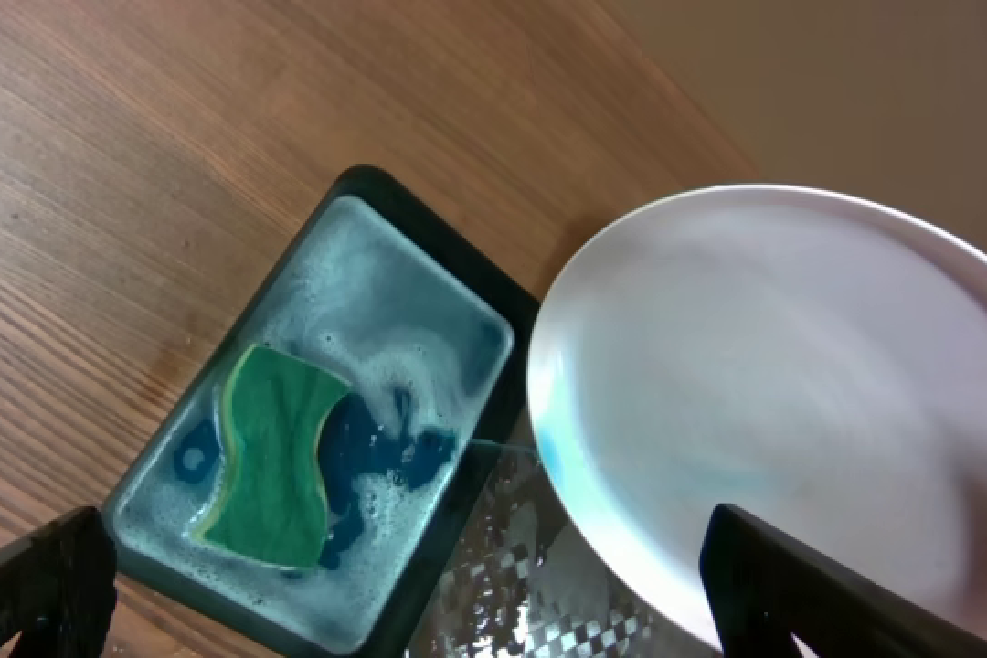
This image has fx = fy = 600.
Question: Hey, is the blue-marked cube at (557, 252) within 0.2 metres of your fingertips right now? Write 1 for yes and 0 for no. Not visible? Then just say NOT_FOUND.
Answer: NOT_FOUND

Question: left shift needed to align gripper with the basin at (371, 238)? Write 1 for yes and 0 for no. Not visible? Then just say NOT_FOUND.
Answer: 1

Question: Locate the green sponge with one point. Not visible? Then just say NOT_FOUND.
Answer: (271, 457)

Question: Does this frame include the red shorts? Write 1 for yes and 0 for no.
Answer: 0

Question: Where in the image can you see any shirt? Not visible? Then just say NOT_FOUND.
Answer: NOT_FOUND

